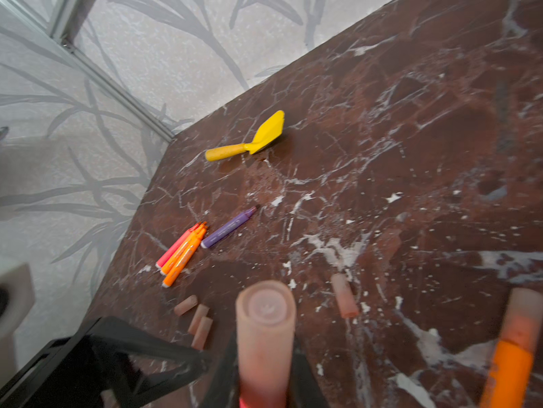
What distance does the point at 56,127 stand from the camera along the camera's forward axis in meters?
0.61

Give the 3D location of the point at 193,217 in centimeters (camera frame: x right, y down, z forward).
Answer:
(-16.6, 2.6, 47.4)

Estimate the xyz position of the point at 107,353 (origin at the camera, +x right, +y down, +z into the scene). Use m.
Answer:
(-0.111, 0.094, 0.147)

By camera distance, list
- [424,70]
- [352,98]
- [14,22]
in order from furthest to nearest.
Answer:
[14,22] → [352,98] → [424,70]

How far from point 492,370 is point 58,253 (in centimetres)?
82.5

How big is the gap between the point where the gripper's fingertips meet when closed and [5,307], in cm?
11.9

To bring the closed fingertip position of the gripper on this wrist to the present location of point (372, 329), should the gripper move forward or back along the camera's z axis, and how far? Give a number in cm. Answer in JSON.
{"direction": "forward", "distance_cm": 11.2}

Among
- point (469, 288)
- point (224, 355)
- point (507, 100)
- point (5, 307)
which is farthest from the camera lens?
point (507, 100)

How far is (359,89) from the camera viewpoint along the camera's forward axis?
1.214ft

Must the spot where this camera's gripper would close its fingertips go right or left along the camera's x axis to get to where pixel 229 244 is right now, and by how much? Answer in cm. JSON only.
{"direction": "left", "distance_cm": 6.3}

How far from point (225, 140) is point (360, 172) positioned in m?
0.37

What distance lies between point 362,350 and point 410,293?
0.205 feet

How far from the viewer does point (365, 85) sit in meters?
0.36

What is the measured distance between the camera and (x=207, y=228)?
0.42 metres

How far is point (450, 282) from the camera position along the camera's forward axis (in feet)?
0.63

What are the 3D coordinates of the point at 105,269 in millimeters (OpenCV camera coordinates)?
(-497, 183, 657)

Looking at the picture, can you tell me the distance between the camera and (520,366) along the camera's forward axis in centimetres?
14.6

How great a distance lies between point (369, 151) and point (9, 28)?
91.6 cm

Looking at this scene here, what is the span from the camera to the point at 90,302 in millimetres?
617

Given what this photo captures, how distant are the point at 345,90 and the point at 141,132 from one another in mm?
729

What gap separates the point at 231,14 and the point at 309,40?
7.41 inches

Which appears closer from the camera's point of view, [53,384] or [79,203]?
[53,384]

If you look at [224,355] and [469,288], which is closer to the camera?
[224,355]

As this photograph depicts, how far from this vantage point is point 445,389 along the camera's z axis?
6.52 inches

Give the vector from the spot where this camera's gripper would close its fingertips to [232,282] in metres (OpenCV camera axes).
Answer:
(-0.050, 0.053, 0.231)

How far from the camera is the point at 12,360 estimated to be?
0.404 ft

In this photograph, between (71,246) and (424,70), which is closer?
(424,70)
